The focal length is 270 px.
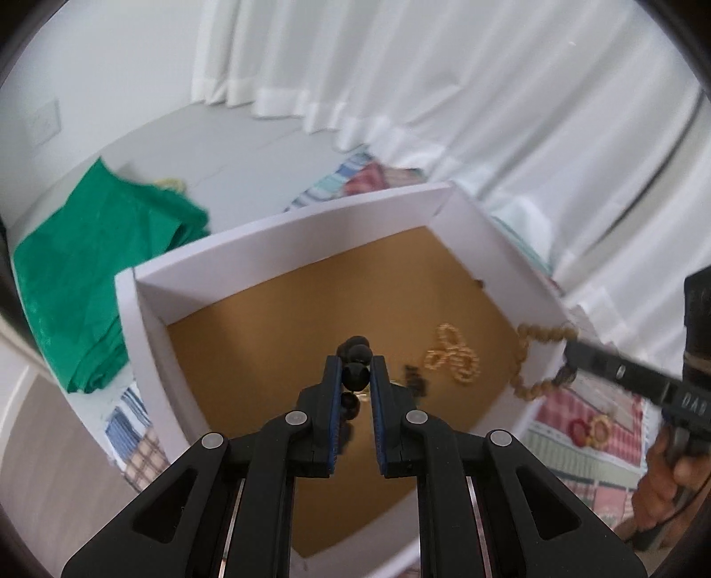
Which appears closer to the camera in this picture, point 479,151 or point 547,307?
point 547,307

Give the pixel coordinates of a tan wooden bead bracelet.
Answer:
(525,356)

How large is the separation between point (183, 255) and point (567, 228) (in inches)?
27.66

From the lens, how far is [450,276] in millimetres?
419

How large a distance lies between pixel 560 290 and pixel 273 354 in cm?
63.4

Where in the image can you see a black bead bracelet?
(358,351)

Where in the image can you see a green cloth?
(89, 267)

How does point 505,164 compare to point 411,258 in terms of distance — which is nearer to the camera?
point 411,258

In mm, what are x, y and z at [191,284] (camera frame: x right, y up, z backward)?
(-156, 9, -233)

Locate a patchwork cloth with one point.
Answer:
(591, 445)

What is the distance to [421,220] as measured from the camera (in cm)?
44.5

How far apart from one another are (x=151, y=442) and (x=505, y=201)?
73.1cm

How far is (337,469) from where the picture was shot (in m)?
0.23

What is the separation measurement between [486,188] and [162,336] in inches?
24.82

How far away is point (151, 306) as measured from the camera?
212mm

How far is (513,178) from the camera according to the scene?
1.510ft

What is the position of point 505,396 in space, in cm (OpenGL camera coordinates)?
(20.2, -13.5, -30.5)

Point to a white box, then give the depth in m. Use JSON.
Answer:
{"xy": [289, 231], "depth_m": 0.269}

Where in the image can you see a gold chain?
(453,356)

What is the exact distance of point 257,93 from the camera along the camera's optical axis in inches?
20.48

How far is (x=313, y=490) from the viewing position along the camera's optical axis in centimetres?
21.1

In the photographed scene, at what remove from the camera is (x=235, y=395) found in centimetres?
24.0

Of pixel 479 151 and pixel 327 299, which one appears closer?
pixel 327 299
